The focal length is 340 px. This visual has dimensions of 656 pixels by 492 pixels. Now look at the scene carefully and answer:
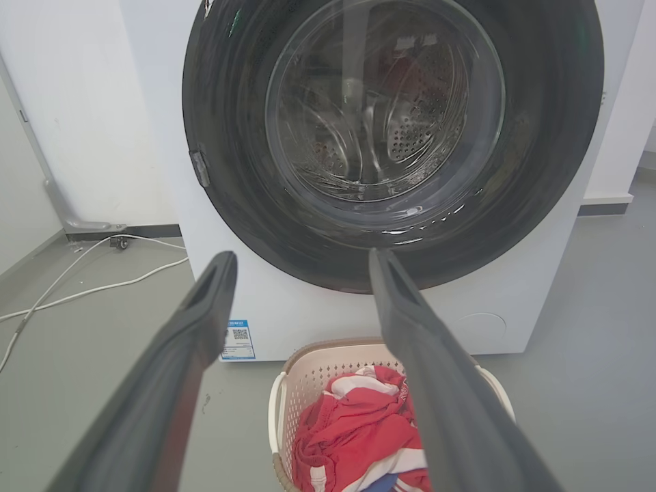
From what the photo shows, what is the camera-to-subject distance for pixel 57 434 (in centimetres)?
58.7

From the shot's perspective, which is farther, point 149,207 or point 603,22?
point 149,207

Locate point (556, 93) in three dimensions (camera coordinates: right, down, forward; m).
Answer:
(0.263, -0.175, 0.377)

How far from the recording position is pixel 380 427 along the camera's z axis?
1.596ft

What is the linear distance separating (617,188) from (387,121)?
3.602ft

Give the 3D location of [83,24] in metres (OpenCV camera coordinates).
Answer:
(-0.658, -0.597, 0.833)

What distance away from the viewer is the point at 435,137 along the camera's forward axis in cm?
48.1

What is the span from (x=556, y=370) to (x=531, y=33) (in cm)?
61.0

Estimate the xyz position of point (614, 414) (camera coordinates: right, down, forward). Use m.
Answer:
(0.498, 0.294, 0.576)

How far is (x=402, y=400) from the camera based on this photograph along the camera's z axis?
1.741ft

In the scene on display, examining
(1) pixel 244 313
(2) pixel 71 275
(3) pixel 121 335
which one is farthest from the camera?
(2) pixel 71 275

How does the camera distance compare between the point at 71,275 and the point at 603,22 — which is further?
the point at 71,275

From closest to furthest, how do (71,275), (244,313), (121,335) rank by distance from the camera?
(244,313)
(121,335)
(71,275)

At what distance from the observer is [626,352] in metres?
0.681

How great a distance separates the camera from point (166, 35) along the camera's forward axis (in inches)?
14.51

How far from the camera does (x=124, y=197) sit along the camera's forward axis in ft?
3.631

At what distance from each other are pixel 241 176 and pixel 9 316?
0.903m

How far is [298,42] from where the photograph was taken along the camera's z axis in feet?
1.289

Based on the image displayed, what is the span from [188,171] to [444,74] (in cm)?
36.3

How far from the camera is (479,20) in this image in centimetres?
35.6

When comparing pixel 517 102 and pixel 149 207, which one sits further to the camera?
pixel 149 207

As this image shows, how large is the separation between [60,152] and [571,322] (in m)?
1.513

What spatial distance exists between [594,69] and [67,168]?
1347 mm
